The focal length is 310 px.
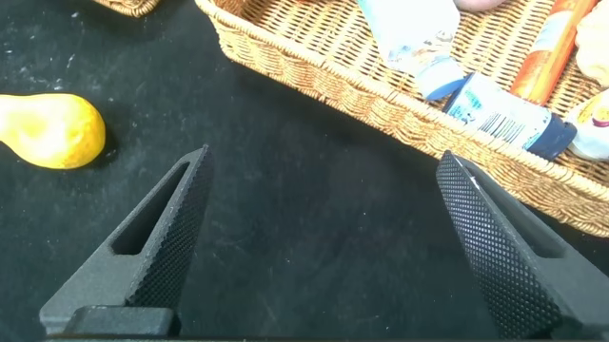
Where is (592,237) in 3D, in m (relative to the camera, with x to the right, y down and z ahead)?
(0.232, 0.051, 0.245)

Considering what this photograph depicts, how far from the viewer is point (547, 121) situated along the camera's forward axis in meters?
0.215

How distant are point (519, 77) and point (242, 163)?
25.1 centimetres

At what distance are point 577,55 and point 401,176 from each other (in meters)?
0.170

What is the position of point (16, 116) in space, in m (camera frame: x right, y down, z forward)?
(-0.232, -0.047, 0.248)

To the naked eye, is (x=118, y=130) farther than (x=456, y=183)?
Yes

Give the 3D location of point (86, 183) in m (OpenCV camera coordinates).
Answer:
(-0.209, 0.010, 0.296)

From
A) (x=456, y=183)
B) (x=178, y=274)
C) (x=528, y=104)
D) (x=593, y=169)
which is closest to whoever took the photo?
(x=178, y=274)

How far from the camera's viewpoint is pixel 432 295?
24.5cm

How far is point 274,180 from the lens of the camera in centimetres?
28.0

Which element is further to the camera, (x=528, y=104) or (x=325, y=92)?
(x=325, y=92)

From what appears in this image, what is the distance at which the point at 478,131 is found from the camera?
204 millimetres

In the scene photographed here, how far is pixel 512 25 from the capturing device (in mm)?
289

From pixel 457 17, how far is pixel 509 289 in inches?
9.21

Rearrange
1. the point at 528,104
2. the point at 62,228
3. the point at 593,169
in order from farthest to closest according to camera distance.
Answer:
the point at 62,228
the point at 593,169
the point at 528,104

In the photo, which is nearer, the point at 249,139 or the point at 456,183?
the point at 456,183

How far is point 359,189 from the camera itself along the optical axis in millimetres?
271

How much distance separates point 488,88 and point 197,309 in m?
0.288

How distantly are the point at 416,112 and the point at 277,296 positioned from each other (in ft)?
0.594

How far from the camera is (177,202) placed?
3.76 inches

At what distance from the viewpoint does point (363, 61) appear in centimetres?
29.1

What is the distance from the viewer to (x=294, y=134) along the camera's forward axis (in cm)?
28.9

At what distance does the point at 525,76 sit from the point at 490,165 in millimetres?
87
